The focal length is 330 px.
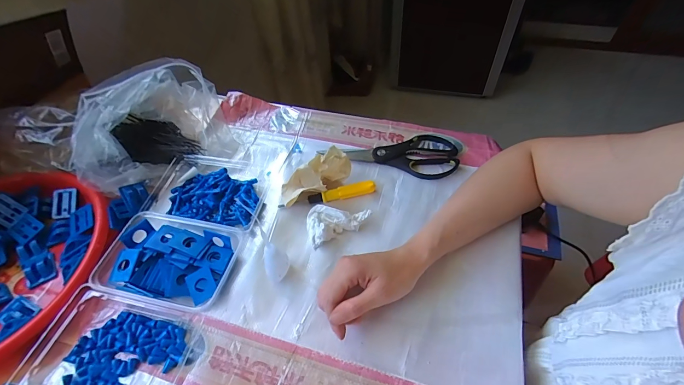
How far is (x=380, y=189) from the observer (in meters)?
0.506

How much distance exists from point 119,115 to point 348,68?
1585 mm

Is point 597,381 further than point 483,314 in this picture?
No

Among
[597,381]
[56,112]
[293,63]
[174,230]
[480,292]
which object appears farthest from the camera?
[293,63]

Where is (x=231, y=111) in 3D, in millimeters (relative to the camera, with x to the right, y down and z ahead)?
(-209, -154, 626)

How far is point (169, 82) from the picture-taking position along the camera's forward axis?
1.861ft

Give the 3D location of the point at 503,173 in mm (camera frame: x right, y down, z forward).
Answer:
(209, -24, 426)

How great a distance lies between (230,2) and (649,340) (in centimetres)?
146.6

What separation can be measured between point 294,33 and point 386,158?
120.4 cm

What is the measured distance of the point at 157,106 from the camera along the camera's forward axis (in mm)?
588

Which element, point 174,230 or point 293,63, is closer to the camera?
point 174,230

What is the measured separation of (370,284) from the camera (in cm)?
35.7

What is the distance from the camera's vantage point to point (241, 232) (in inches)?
17.29

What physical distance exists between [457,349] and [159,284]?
0.365m

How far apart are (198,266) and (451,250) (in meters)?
0.323

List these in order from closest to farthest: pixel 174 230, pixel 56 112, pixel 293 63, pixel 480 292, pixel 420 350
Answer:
pixel 420 350 < pixel 480 292 < pixel 174 230 < pixel 56 112 < pixel 293 63

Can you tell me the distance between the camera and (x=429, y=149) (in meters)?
0.553

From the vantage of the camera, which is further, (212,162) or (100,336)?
(212,162)

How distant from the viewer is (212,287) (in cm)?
41.5

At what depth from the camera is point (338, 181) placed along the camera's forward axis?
508 millimetres

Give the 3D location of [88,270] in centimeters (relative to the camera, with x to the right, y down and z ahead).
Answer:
(-32.3, 10.0, 42.0)

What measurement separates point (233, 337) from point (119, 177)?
31.4cm

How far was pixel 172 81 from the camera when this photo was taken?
0.569 m
